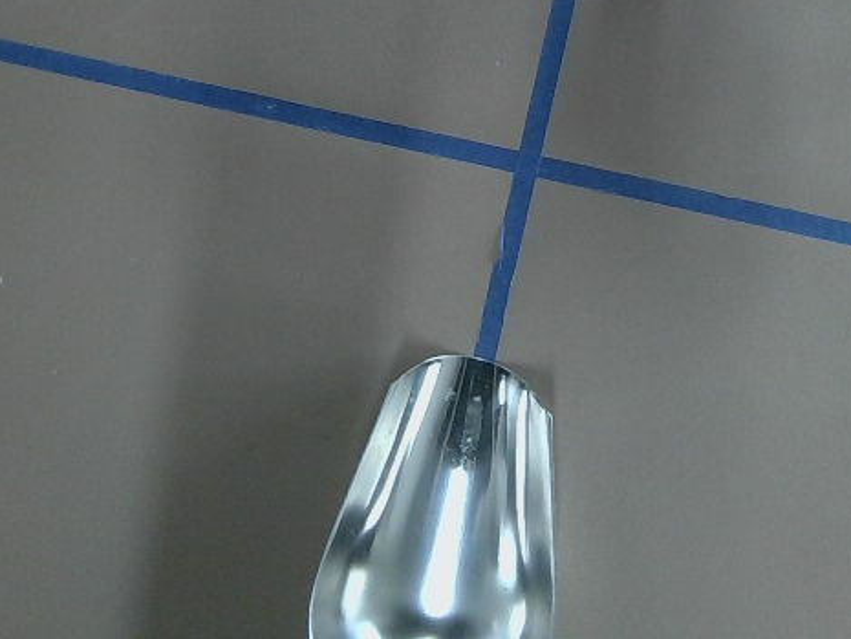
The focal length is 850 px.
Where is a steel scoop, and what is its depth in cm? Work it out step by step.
Position in the image: (440, 542)
Opposite edges: (346, 498), (551, 498)
Apparent size = 551 − 346 = 205 px
Real size ≈ 8.6 cm
Distance = focal length × real size / apparent size = 850 × 8.6 / 205 = 35.7 cm
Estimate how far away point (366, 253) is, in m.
0.38
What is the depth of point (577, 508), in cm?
37.8
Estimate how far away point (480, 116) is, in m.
0.38
